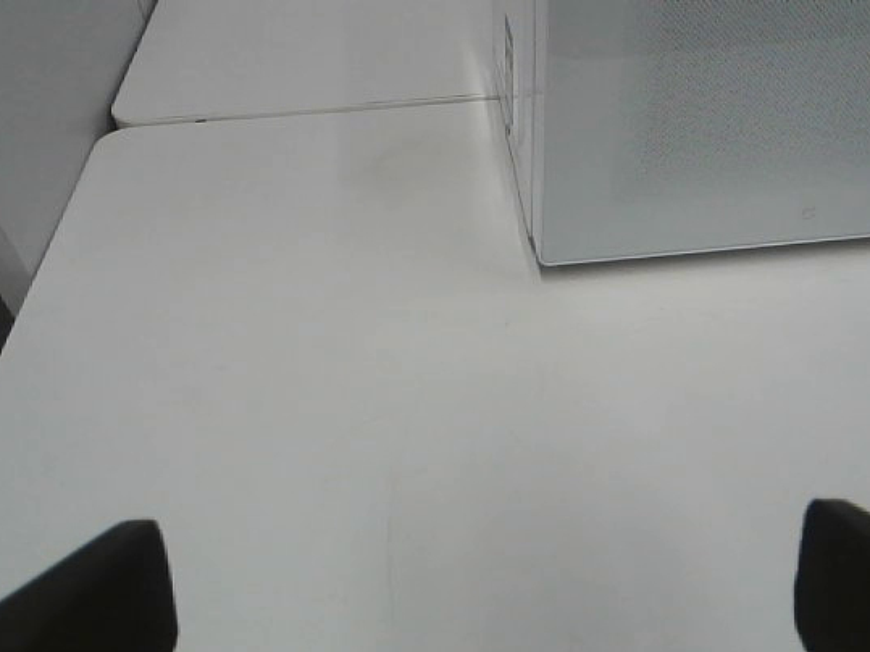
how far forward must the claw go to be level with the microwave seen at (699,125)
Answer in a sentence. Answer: The microwave seen at (699,125) lies ahead of the gripper tips, along the gripper axis, by 0.363 meters.
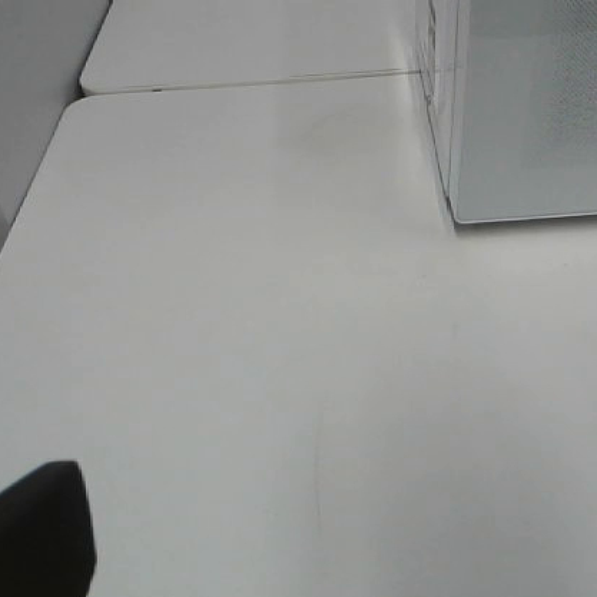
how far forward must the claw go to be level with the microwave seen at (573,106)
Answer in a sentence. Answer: The microwave seen at (573,106) lies ahead of the gripper tips, along the gripper axis, by 0.391 meters.
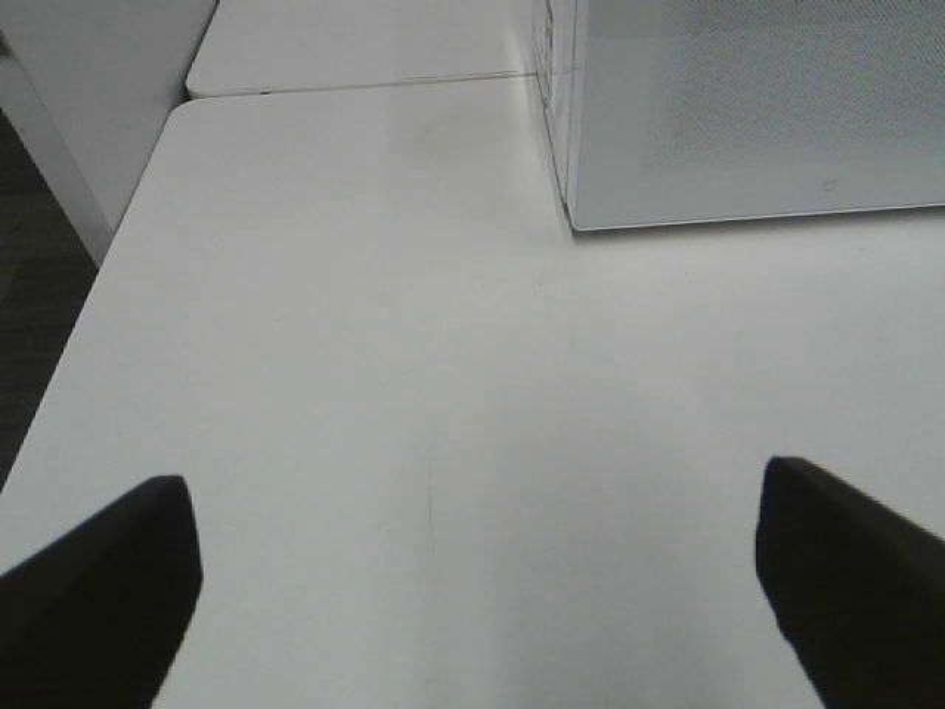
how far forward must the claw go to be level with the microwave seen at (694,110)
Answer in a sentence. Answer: The microwave seen at (694,110) lies ahead of the gripper tips, along the gripper axis, by 0.357 meters.
